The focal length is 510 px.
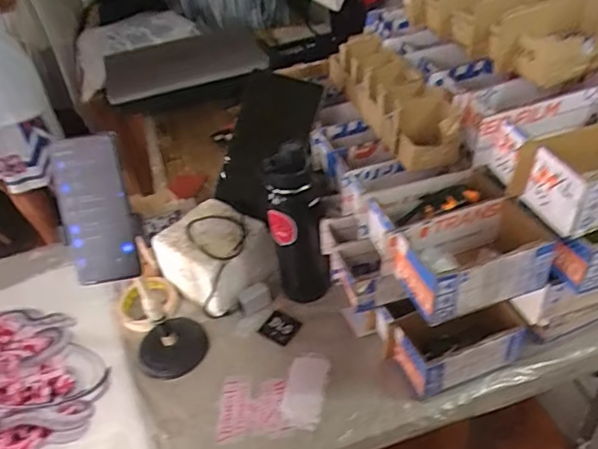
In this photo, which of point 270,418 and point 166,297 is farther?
point 166,297

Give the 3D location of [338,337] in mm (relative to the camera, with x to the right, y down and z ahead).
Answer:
(62, 174, 794)

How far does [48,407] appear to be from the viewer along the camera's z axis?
0.748 m

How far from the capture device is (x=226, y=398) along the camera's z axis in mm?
727

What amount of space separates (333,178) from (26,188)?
1.407 metres

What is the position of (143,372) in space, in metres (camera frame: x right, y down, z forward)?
(-0.237, 0.226, 0.784)

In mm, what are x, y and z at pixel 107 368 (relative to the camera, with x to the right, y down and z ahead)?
(-300, 225, 805)

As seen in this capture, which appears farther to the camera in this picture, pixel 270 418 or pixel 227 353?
pixel 227 353

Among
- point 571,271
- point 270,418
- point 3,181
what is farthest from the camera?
point 3,181

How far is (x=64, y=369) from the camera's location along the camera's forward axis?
802 mm

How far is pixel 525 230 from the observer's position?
0.670 metres

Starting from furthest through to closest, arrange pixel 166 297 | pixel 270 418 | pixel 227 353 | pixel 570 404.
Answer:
pixel 570 404
pixel 166 297
pixel 227 353
pixel 270 418

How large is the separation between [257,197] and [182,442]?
398mm

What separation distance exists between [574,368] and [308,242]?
431mm

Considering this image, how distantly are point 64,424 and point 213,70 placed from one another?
3.380 ft

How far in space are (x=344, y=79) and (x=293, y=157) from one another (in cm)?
21.3

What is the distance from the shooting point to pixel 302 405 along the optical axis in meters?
0.703

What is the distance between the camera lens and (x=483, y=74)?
0.757m

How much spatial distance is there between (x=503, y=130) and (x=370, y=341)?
0.358 meters

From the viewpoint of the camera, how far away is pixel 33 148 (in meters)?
1.810

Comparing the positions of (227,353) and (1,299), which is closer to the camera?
(227,353)

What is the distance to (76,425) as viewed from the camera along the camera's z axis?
28.47 inches

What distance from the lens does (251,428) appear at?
2.271 ft
